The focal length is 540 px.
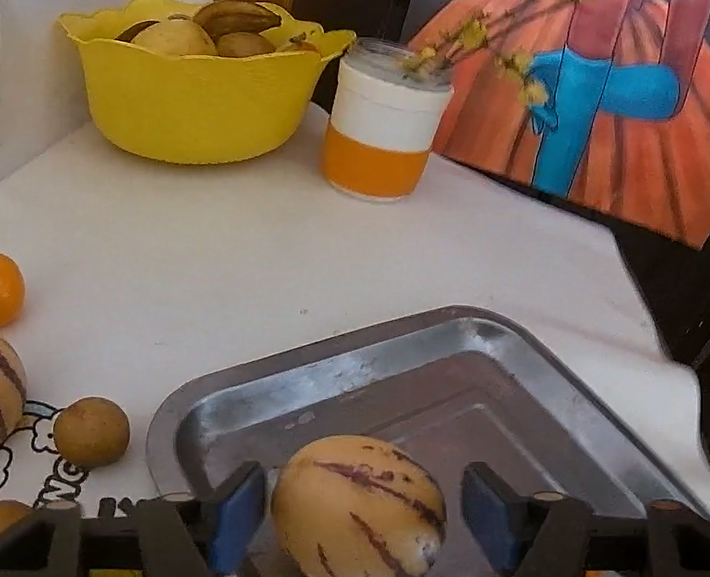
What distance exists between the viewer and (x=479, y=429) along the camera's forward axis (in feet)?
0.777

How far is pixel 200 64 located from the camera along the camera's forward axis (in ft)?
0.939

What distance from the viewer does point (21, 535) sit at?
72mm

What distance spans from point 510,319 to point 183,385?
0.651 feet

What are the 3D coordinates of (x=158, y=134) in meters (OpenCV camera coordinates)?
(-0.131, -0.104, 0.333)

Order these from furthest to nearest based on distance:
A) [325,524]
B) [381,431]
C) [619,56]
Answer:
[619,56], [381,431], [325,524]

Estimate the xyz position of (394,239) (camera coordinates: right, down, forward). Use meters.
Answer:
(0.026, -0.033, 0.357)

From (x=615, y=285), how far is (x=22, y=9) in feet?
1.576

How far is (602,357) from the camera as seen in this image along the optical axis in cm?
29.8

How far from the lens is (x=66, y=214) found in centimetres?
29.4

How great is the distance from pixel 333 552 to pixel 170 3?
463mm

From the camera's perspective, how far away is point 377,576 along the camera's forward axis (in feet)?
0.381

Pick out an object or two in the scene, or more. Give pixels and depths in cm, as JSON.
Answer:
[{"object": "yellow bowl", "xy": [192, 94], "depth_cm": 30.6}, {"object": "orange-and-white cup", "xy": [385, 130], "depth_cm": 35.7}, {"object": "metal tray", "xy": [432, 348], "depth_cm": 26.7}, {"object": "small brown round fruit", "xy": [91, 432], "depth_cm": 16.7}, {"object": "table", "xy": [229, 275], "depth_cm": 28.5}, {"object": "striped melon", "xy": [357, 517], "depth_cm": 11.6}]

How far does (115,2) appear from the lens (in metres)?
0.387

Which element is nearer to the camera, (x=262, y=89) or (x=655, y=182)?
(x=262, y=89)

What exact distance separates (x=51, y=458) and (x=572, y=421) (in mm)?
236

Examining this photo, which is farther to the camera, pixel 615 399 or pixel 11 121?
pixel 11 121

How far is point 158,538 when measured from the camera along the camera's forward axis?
0.078m
